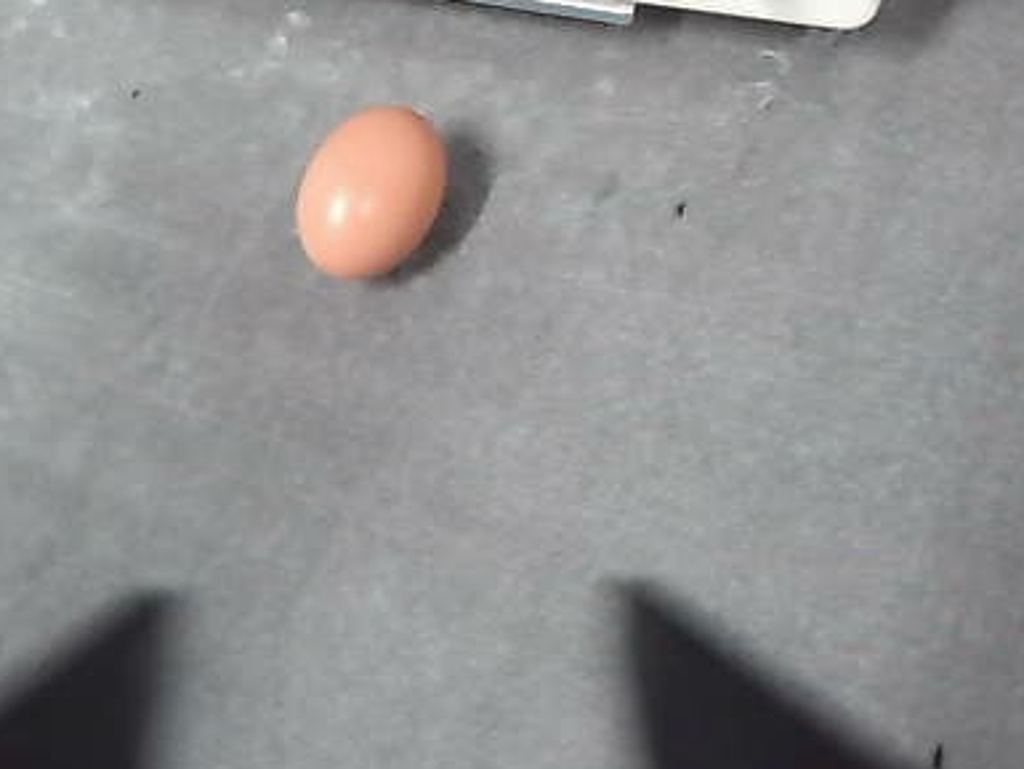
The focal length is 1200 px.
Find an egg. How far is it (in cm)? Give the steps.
Position in the image: (373, 187)
Endpoints: (332, 271), (413, 109)
Apparent size = √((413 − 332)² + (271 − 109)²) = 181 px
True size ≈ 5.8 cm
Distance from the camera = focal length × true size ÷ apparent size = 1200 × 5.8 ÷ 181 = 38.5 cm
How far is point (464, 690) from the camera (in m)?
0.321
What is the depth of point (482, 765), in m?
0.311
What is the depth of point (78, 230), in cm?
43.8
